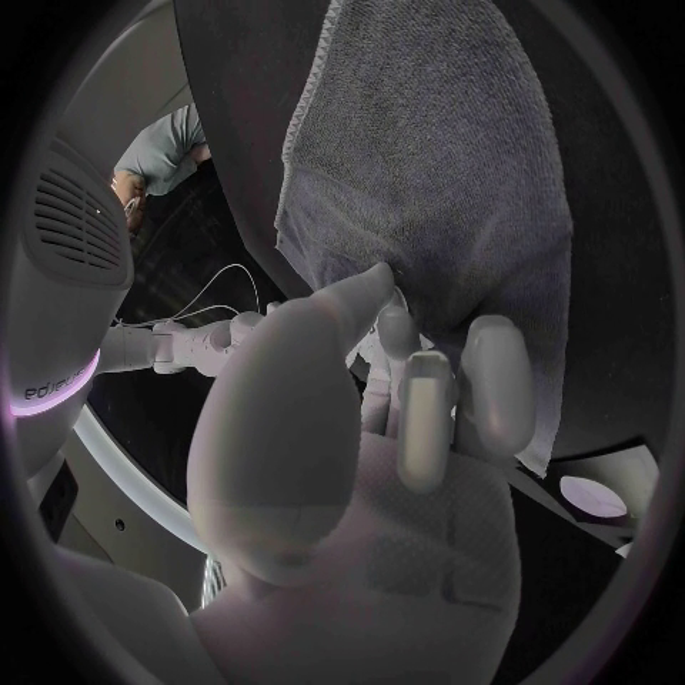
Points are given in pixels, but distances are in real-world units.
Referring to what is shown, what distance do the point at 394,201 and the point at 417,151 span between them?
0.084ft

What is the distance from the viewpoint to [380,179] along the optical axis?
8.1 cm

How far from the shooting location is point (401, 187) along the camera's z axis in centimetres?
7.8

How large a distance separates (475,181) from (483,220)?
0.044 ft

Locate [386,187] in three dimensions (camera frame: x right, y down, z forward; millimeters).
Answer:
(21, -63, 83)

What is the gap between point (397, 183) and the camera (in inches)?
3.05

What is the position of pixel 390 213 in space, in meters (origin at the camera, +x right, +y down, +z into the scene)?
(0.024, -0.055, 0.091)

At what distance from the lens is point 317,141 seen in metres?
0.080

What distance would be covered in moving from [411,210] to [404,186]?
0.010 meters

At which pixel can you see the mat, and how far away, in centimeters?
(428, 159), 6.0 centimeters

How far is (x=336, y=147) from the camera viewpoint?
0.079m

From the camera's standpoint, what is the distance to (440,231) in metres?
0.080

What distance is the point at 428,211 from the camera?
0.077 metres

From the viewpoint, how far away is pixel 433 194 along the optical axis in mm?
70
